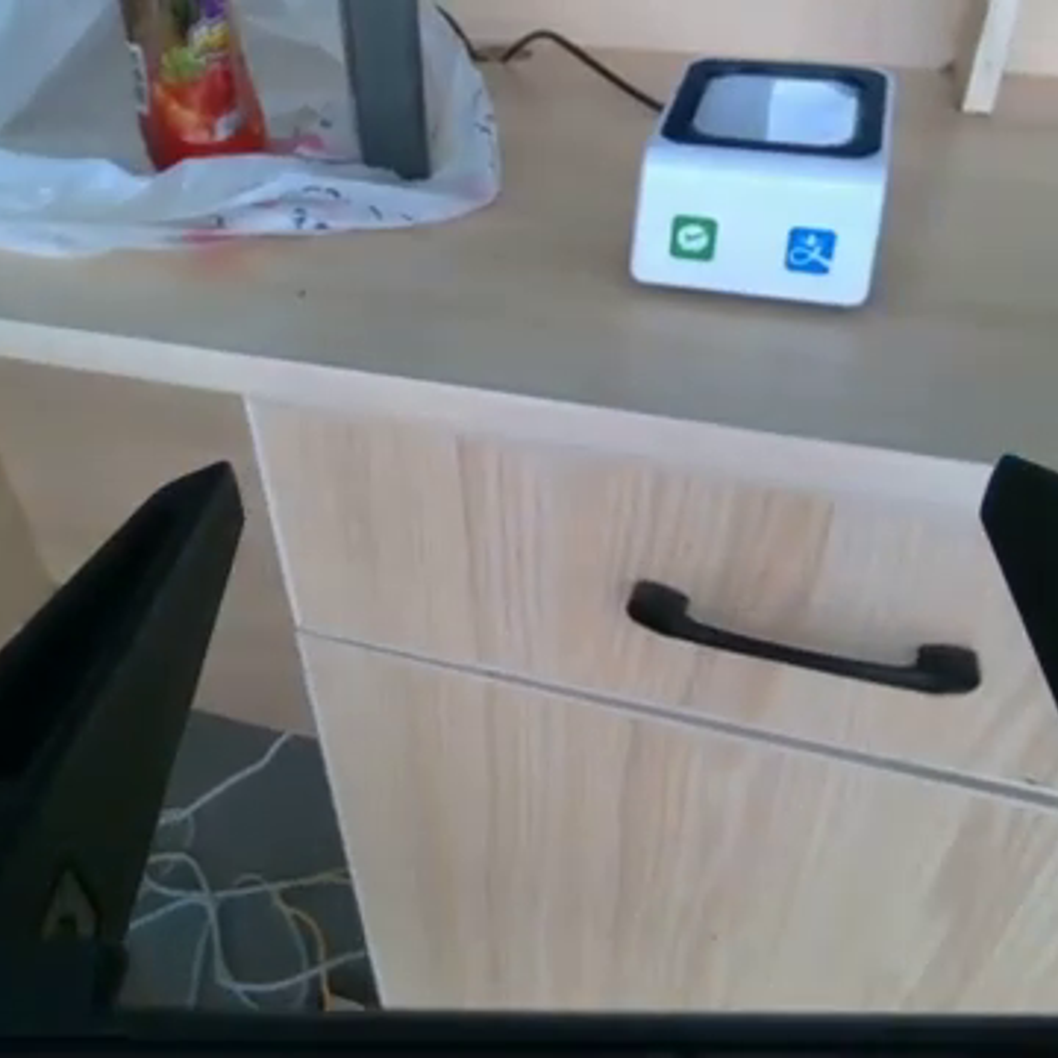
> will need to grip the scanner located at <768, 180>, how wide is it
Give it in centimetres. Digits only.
8.8
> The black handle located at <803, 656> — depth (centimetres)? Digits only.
35.6
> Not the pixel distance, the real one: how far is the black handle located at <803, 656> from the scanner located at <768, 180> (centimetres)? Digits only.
17.8
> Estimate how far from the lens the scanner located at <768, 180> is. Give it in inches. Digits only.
14.0
